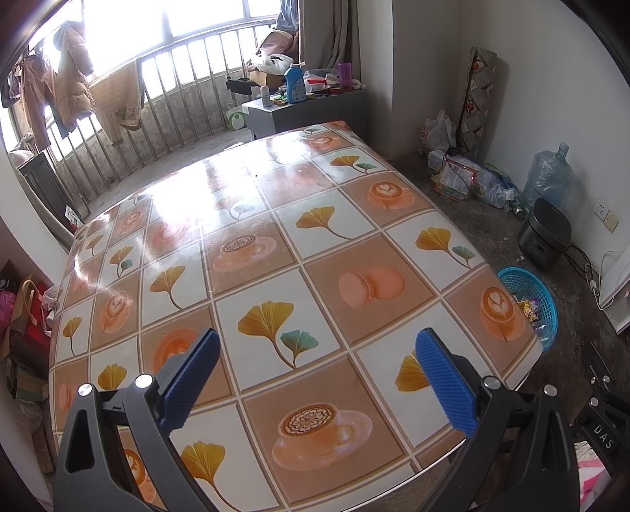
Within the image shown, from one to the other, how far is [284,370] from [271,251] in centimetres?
12.9

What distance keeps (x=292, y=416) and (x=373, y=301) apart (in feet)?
0.39

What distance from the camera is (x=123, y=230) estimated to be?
1.087ft

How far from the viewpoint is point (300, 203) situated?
30.7 cm

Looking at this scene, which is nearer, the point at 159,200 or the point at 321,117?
the point at 159,200

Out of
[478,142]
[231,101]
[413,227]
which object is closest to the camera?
[413,227]

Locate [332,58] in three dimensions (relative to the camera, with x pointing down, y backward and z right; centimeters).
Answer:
(-121.6, -103.5, 10.0)

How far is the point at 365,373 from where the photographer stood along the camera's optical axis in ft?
0.56

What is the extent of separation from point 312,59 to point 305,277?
4.657ft

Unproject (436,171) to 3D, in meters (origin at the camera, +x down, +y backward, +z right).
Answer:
(-0.527, -1.158, 0.680)

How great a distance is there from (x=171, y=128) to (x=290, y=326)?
2383 millimetres

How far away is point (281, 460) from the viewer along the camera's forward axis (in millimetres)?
133

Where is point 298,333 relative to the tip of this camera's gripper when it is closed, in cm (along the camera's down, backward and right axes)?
(2.2, -6.8, -1.4)

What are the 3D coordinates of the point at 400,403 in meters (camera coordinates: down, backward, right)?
(0.103, -0.152, 0.064)

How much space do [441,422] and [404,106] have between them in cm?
140.5

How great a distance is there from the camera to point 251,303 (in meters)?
0.22

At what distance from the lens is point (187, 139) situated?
185.2cm

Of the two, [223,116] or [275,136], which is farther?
[223,116]

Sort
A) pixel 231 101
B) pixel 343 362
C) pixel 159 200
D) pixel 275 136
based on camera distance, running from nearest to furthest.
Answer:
pixel 343 362, pixel 159 200, pixel 275 136, pixel 231 101

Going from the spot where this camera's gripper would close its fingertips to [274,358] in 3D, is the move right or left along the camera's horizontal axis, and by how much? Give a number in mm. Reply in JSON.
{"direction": "left", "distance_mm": 33}

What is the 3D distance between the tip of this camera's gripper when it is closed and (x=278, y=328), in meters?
0.08

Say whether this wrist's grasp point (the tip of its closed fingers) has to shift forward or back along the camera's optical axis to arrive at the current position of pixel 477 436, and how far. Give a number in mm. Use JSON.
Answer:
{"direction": "back", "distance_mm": 90}

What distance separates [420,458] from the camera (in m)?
0.12

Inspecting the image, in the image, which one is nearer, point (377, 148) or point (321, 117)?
point (321, 117)

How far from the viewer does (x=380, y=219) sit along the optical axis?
0.27 metres

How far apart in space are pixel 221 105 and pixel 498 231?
235.9 cm

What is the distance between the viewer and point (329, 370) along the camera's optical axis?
176 millimetres
